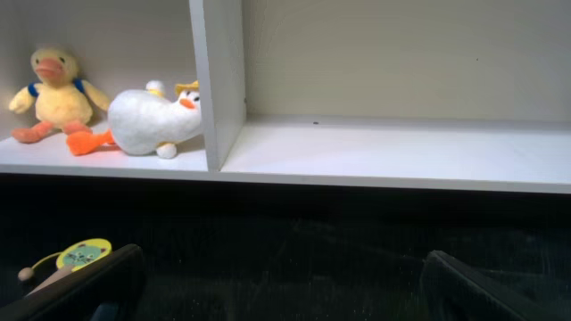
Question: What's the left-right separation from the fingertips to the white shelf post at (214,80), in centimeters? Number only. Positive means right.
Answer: -7.7

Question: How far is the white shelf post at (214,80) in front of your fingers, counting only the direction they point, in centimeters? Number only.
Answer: 23.3

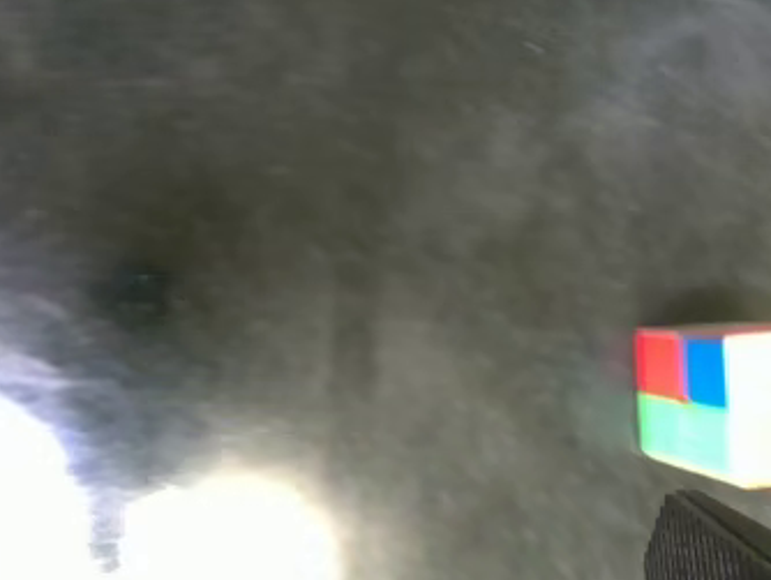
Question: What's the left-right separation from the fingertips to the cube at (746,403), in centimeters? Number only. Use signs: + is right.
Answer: 15.5

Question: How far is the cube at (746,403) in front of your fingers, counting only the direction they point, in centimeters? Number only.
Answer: 13.6

